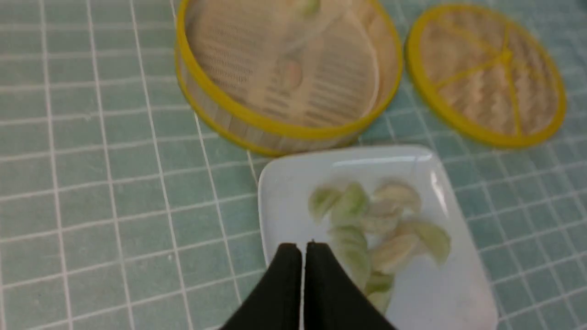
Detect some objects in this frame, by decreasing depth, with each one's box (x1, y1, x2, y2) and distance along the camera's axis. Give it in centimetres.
1. bamboo steamer lid: [406, 5, 566, 148]; 58.0 cm
2. bamboo steamer basket: [176, 0, 402, 156]; 47.6 cm
3. white dumpling: [373, 180, 421, 214]; 46.3 cm
4. white plate: [259, 146, 498, 330]; 45.3 cm
5. green dumpling: [331, 182, 370, 226]; 42.9 cm

